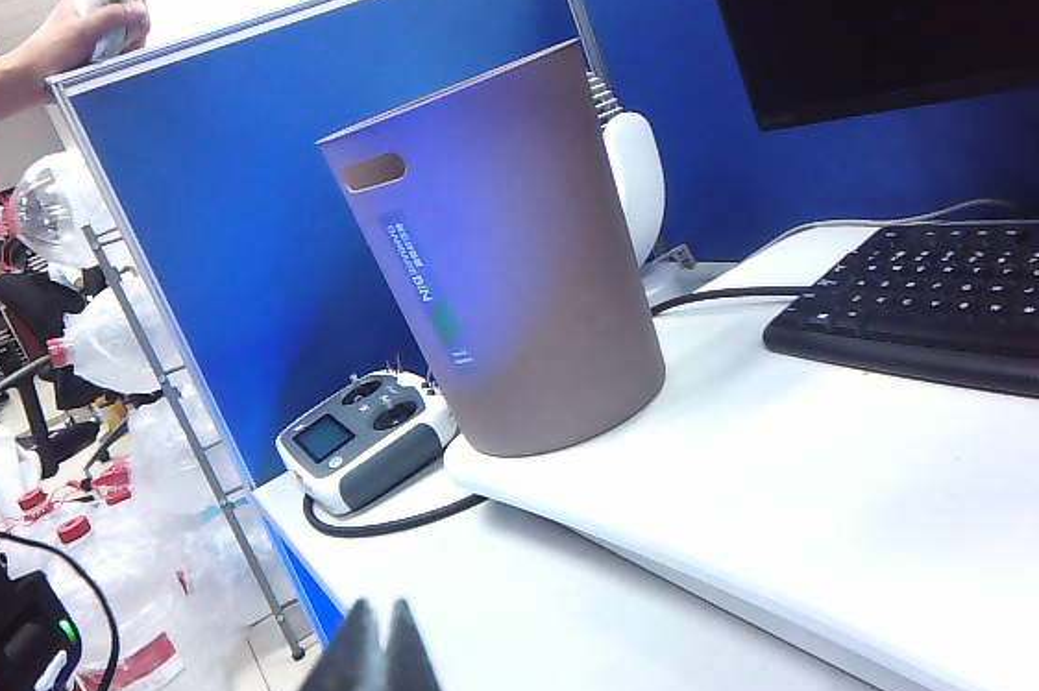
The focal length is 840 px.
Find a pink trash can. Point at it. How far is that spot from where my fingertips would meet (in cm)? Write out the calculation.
Where the fingertips would meet: pixel (379, 610), depth ≈ 9.6 cm
Pink trash can: pixel (494, 259), depth ≈ 53.9 cm
Ahead = object depth − fingertip depth = 53.9 − 9.6 = 44.3 cm
Right of the fingertips ≈ 3.2 cm
Down from the fingertips ≈ -5.3 cm
Distance = √(ahead² + right² + down²) = √(44.3² + 3.2² + (-5.3)²) = 44.7 cm
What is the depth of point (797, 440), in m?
0.487
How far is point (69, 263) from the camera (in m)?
1.773
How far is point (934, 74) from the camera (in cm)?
53.5
